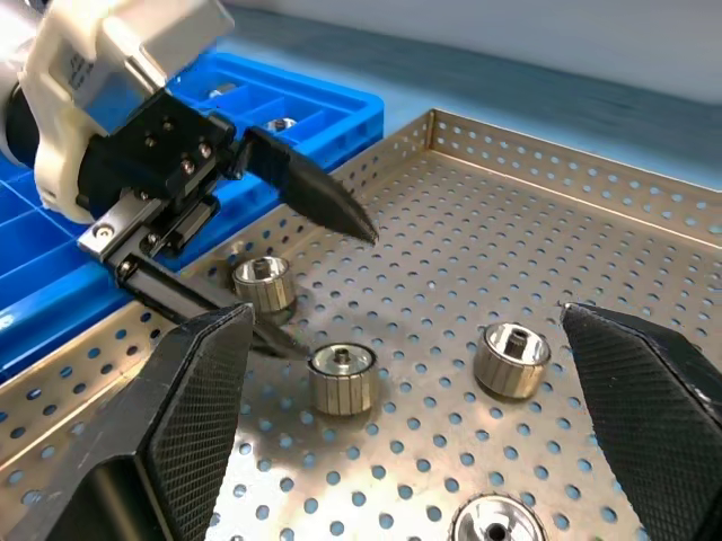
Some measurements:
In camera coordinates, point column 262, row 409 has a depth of 22.7 cm.
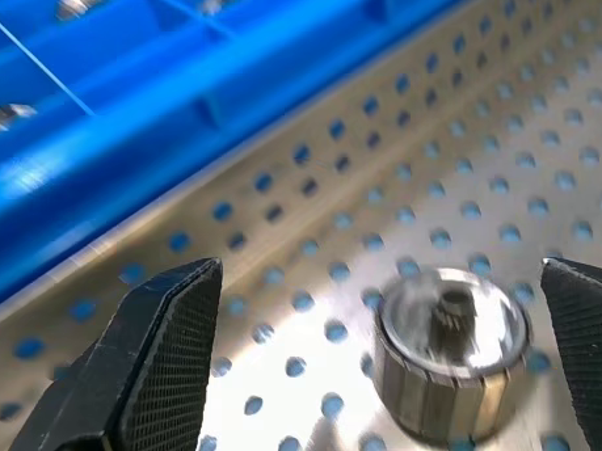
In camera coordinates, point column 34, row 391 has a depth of 13.8 cm.
